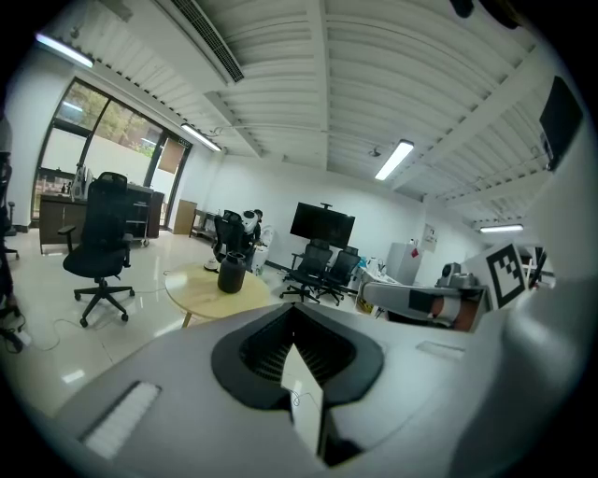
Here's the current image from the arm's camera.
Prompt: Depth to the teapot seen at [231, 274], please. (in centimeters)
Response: 64.8 cm

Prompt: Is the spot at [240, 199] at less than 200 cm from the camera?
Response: No

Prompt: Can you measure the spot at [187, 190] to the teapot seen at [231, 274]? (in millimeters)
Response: 4152 mm

